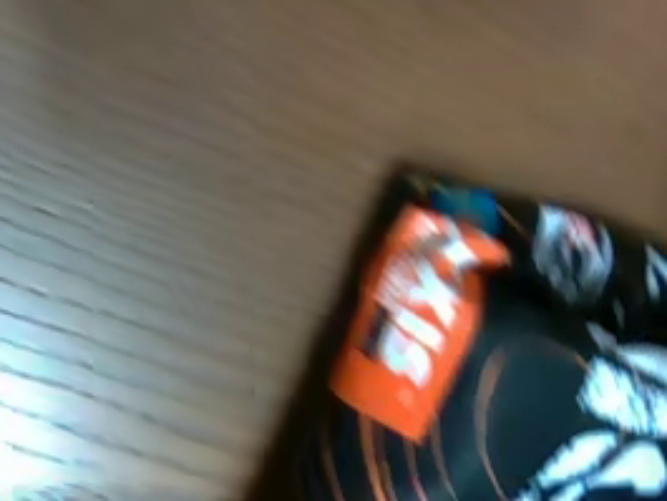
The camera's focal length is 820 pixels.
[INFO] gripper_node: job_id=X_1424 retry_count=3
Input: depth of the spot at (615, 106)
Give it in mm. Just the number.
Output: 216
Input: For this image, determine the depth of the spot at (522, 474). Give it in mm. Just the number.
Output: 187
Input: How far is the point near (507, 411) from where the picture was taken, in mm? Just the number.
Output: 183
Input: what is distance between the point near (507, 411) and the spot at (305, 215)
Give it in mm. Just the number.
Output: 64
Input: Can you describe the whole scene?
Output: A black item with white graphics, thin orange curved lines and a bright orange label with white lettering lies on a brown surface with a wood-like grain. The item runs out of view at the right and bottom of the photo. The image is blurry, and light reflects off the surface at the lower left.
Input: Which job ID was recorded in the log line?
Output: The job ID is X_1424.
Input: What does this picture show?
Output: It is a blurry close-up of a black item with an orange label and white markings, lying on a brown wood-grain surface.
